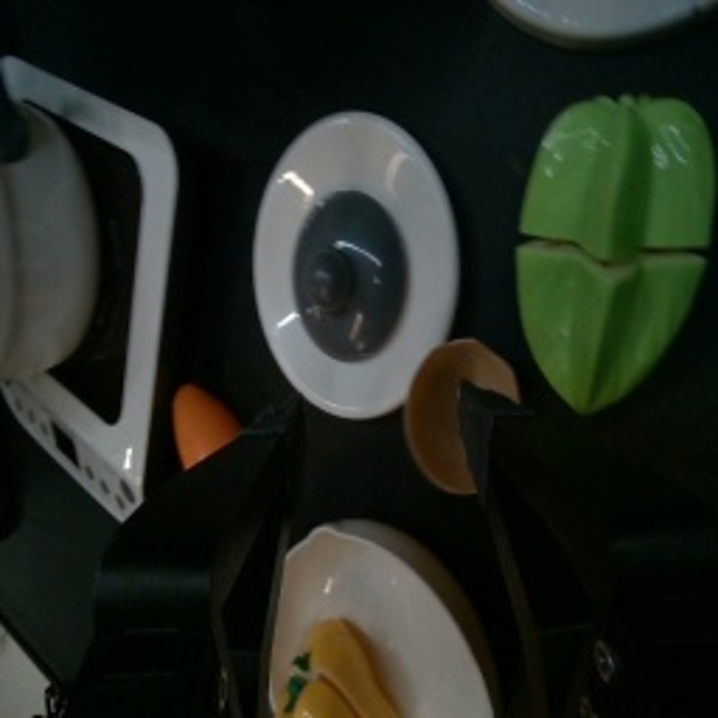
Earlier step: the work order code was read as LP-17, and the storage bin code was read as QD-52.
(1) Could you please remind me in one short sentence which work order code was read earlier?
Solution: The work order code was LP-17.
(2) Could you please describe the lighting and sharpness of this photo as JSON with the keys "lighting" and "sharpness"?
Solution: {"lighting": "dim", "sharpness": "slightly soft"}
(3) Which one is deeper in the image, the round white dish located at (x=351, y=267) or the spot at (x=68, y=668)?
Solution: The spot at (x=68, y=668).
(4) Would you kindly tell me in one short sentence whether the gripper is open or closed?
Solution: The gripper is open.
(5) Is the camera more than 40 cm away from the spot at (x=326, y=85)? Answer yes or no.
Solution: No.
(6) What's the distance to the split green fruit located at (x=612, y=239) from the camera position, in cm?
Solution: 13.2 cm.
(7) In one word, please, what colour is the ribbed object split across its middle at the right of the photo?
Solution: Green
